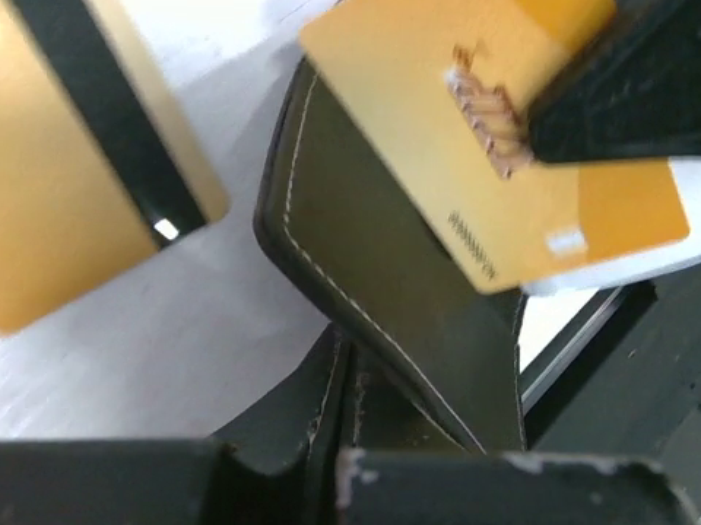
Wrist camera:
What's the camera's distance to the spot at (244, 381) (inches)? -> roughly 5.6 inches
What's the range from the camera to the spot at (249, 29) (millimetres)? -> roughly 127 millimetres
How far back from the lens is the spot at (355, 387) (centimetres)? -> roughly 10.1 centimetres
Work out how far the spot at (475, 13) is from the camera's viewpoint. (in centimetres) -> roughly 10.1 centimetres
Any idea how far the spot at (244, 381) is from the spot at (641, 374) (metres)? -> roughly 0.171 metres
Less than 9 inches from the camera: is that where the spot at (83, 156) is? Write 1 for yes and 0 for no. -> 1
